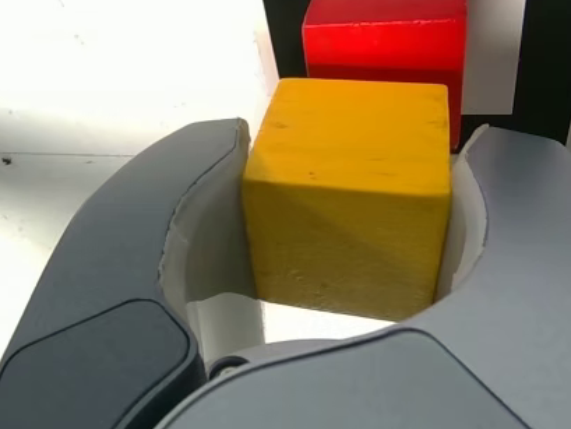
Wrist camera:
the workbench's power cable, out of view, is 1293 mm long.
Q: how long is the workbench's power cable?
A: 1293 mm
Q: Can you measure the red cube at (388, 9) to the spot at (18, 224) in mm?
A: approx. 263 millimetres
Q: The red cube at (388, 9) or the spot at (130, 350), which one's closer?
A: the spot at (130, 350)
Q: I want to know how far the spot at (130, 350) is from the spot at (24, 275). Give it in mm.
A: approx. 331 millimetres
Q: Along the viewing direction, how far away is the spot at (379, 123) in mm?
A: approx. 111 millimetres
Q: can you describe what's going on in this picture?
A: a grey gripper has its two curved fingers on either side of a yellow-orange block. a red block sits just behind it, partly hidden. the surface underneath is mostly white, with some black areas near the top.
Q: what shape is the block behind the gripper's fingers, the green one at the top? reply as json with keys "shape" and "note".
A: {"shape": "box-like, probably a cube", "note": "the block at the top is red, not green"}
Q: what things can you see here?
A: there's a yellow-orange block, a red block, a grey gripper with two fingers, and a white and black background.
